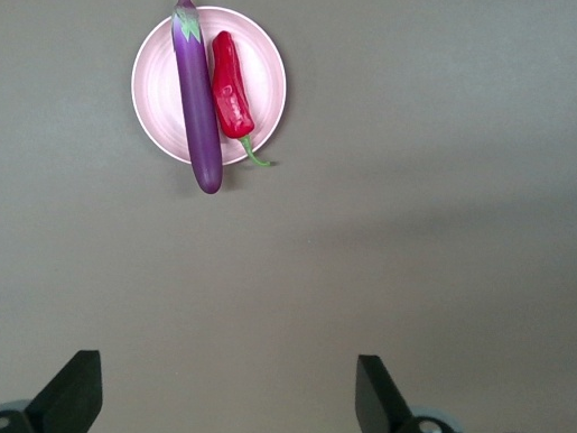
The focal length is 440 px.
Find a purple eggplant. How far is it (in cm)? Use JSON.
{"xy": [189, 47], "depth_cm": 51.5}
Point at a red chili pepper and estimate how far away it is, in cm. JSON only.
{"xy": [229, 93], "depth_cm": 53.1}
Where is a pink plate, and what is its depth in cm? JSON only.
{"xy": [155, 75], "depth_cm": 56.6}
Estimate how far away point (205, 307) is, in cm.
63.2
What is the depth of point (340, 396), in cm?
65.3
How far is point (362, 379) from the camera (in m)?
0.14
